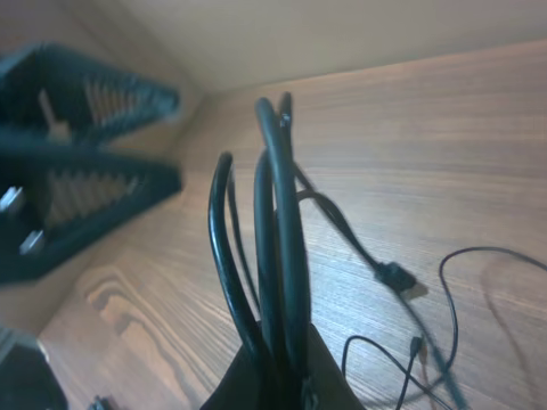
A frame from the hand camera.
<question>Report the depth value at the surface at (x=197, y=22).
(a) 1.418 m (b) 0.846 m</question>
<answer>(b) 0.846 m</answer>
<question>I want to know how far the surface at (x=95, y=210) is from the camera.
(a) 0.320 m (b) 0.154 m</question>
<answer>(b) 0.154 m</answer>
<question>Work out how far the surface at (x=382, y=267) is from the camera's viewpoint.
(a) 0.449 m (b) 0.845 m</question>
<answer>(a) 0.449 m</answer>
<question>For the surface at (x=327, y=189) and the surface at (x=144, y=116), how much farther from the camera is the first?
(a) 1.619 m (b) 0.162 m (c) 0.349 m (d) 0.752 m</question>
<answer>(c) 0.349 m</answer>
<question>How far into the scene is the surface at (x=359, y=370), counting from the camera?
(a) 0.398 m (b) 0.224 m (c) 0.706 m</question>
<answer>(a) 0.398 m</answer>
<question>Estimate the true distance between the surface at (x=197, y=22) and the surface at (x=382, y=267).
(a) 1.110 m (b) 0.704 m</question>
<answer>(b) 0.704 m</answer>
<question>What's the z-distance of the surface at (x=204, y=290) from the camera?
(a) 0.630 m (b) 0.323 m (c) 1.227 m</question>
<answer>(a) 0.630 m</answer>
